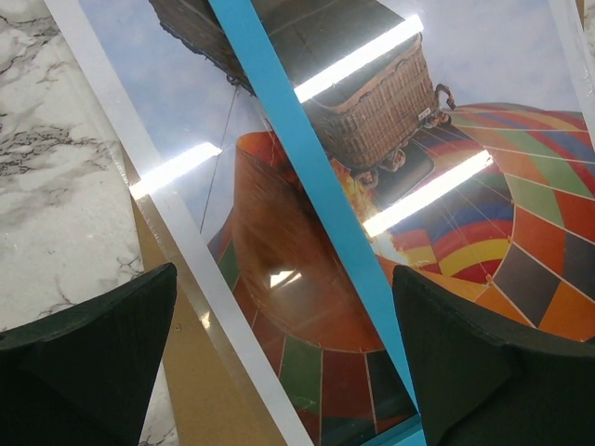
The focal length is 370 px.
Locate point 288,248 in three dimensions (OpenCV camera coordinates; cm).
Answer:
(-0.8, 1.3, 23.4)

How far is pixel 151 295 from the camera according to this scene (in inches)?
4.82

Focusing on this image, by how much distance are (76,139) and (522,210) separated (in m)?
0.289

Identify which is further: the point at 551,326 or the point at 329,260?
the point at 551,326

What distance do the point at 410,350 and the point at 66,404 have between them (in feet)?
0.330

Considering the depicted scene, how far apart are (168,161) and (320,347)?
0.155 metres

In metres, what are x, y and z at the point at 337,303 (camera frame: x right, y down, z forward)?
(0.025, 0.050, 0.243)

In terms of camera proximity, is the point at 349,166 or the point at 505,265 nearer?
the point at 349,166

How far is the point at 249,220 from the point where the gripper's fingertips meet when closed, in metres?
0.087

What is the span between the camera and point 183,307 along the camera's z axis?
0.233m

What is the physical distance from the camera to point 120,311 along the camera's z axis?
0.333 feet

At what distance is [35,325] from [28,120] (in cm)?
17.8

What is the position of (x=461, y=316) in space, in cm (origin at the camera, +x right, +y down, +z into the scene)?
(4.0, 2.2, 9.1)

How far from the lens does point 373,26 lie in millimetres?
221

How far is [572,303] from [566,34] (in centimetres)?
18.5

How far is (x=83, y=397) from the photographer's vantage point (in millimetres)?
85

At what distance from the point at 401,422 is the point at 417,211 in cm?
15.2

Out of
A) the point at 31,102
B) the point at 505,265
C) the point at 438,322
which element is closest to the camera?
the point at 438,322

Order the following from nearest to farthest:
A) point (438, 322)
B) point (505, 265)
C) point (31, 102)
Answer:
point (438, 322) → point (31, 102) → point (505, 265)

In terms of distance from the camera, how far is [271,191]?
0.747 feet

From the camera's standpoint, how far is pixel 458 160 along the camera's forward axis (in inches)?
9.39

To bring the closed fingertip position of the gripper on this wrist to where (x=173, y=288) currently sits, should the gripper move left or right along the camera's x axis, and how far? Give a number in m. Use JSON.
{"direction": "left", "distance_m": 0.044}

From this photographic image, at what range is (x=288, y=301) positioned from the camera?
0.784 feet

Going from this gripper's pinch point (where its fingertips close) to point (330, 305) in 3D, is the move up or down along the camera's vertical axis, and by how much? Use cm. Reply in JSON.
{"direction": "down", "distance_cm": 3.3}

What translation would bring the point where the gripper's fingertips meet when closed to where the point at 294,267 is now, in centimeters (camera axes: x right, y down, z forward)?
(0.3, 0.7, 8.7)

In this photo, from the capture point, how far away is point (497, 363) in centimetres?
7.0

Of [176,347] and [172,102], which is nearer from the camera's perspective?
[172,102]
